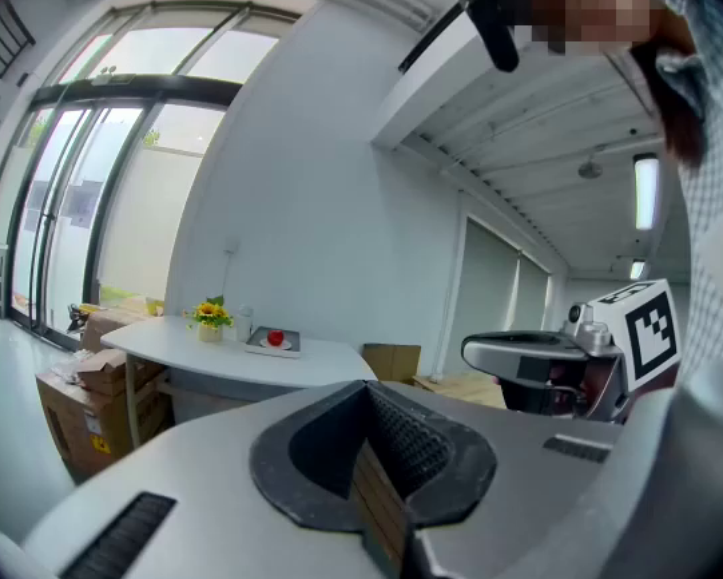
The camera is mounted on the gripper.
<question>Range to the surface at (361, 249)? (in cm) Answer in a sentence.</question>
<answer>The distance between the lens and the surface at (361, 249) is 150.5 cm.</answer>
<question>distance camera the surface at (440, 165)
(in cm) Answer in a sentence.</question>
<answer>In this image, the depth of the surface at (440, 165) is roughly 166.3 cm.</answer>
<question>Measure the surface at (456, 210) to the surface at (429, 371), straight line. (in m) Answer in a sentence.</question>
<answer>The surface at (456, 210) and the surface at (429, 371) are 1.678 m apart.</answer>
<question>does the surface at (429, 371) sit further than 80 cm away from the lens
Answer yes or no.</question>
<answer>yes</answer>
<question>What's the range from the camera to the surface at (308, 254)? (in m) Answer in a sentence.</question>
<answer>The camera is separated from the surface at (308, 254) by 1.351 m.</answer>
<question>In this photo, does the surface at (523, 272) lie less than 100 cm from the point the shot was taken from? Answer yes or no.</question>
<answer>no</answer>
